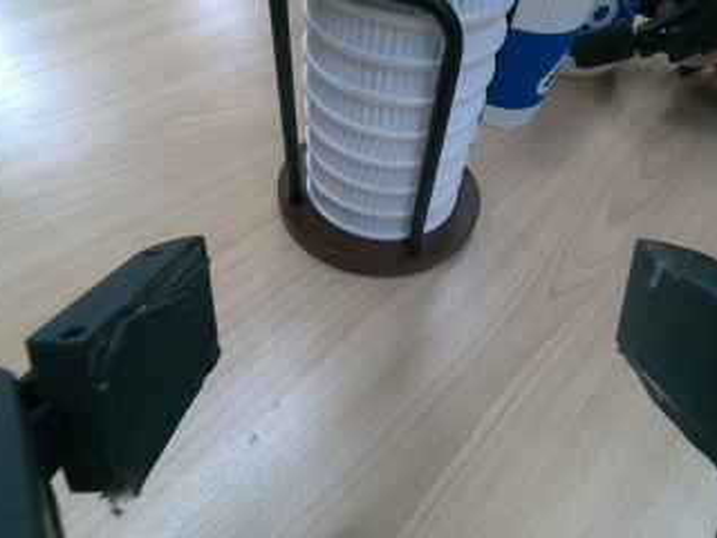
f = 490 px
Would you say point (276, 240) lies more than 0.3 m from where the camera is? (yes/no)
no

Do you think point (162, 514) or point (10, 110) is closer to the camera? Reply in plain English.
Looks like point (162, 514).

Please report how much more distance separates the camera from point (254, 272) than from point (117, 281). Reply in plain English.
Depth difference is 0.154 m.

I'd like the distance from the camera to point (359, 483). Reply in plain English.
Somewhere near 0.179 m.

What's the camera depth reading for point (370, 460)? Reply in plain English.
I'd estimate 0.184 m.

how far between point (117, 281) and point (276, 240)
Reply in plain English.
roughly 0.167 m

